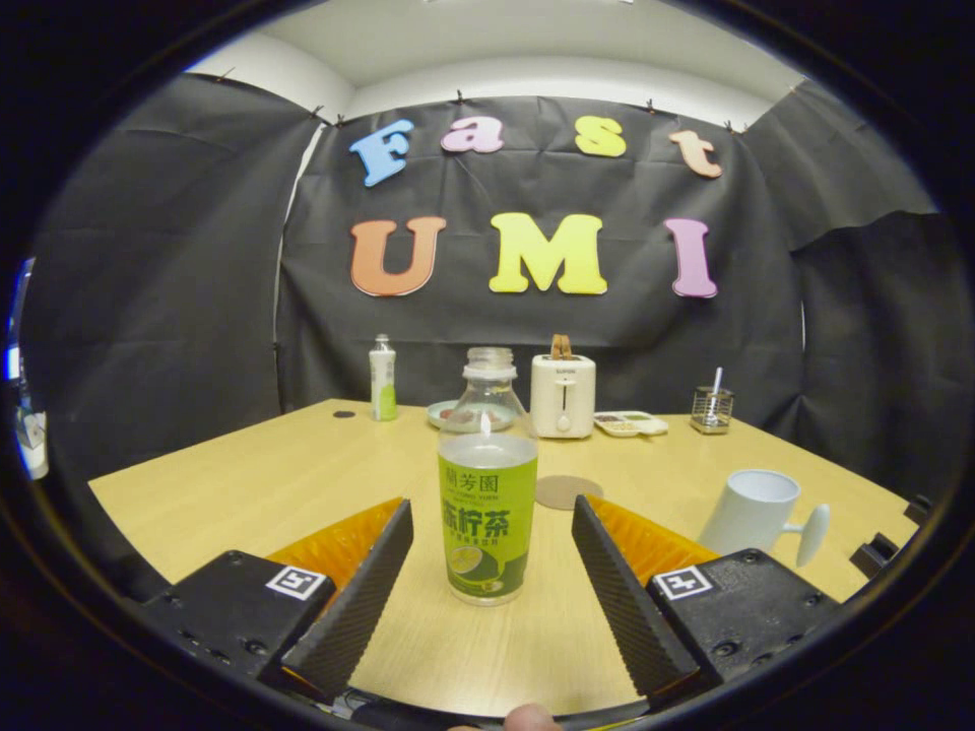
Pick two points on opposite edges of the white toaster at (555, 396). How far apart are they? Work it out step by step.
Physical size ~ 12.1 cm
Opposite edges: (530, 396), (594, 396)
Size in pixels = 594 - 530 = 64 px
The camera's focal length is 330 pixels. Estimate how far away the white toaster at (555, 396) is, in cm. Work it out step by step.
Depth = focal length * physical size / size in pixels = 330 * 12.1 / 64 = 62.4 cm
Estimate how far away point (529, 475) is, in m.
0.171
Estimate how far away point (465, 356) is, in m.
0.914
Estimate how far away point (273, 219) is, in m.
0.785
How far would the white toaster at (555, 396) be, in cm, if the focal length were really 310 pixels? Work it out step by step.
Depth = focal length * physical size / size in pixels = 310 * 12.1 / 64 = 58.6 cm
